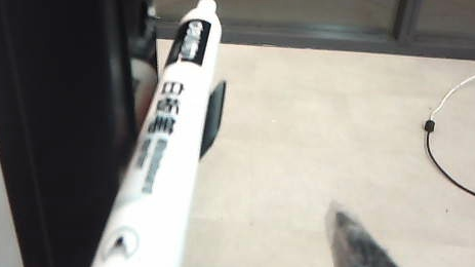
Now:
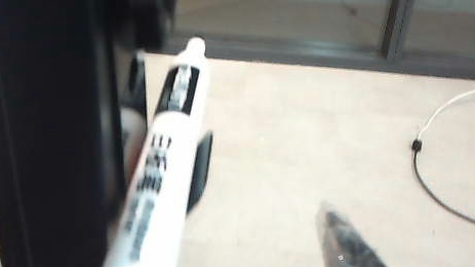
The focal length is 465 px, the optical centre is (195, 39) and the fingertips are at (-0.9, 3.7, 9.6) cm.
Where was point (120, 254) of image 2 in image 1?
[132, 188]
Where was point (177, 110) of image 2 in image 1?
[189, 60]
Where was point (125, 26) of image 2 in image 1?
out of view
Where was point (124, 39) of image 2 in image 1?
out of view
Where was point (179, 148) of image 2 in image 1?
[191, 94]
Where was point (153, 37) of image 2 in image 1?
out of view
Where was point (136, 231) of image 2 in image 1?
[148, 167]
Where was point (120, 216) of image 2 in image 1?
[131, 158]
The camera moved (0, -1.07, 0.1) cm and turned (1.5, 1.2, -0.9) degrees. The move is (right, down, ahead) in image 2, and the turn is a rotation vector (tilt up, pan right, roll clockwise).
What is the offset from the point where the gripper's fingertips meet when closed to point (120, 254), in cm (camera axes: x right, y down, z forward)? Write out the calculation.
In image 1: (132, 188)
Lens distortion: small
With the camera's turn undone = (132, 188) rotated by (-1.5, -1.2, 0.9) degrees = (119, 201)
Shift in y = 201 - 254 = -53 px
Pixels from centre = 201 - 39 = 162 px
Depth = (focal length · move down - pixels from centre · move ahead) / shift = (465 · (-1.07) - 162 · 0.1) / (-53) = (-497.55 - 16.2) / (-53) = -513.75 / (-53) = 9.7 cm
Right of the camera = (x - centre x) · depth / focal length = (120 - 195) · 9.7 / 465 = -1.6 cm
Down from the camera = (y - centre y) · depth / focal length = (254 - 39) · 9.7 / 465 = 4.5 cm
Offset = (right, down, depth) - fingertips = (-1.6, 4.5, 9.7) - (-0.9, 3.7, 9.6) = (-0.7, 0.8, 0.1) cm
Would closing now pinch that exact spot? yes
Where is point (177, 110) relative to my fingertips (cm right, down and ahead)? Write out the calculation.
In image 1: (189, 60)
Lens distortion: small
With the camera's turn undone = (189, 60) rotated by (-1.5, -1.2, 0.9) degrees = (179, 72)
Shift in y = 72 - 110 = -38 px
Pixels from centre = 72 - 39 = 33 px
Depth = (focal length · move down - pixels from centre · move ahead) / shift = (465 · (-1.07) - 33 · 0.1) / (-38) = (-497.55 - 3.3) / (-38) = -500.85 / (-38) = 13.2 cm
Right of the camera = (x - centre x) · depth / focal length = (177 - 195) · 13.2 / 465 = -0.5 cm
Down from the camera = (y - centre y) · depth / focal length = (110 - 39) · 13.2 / 465 = 2.0 cm
Offset = (right, down, depth) - fingertips = (-0.5, 2.0, 13.2) - (-0.9, 3.7, 9.6) = (0.4, -1.7, 3.6) cm
Would closing now pinch that exact spot? no
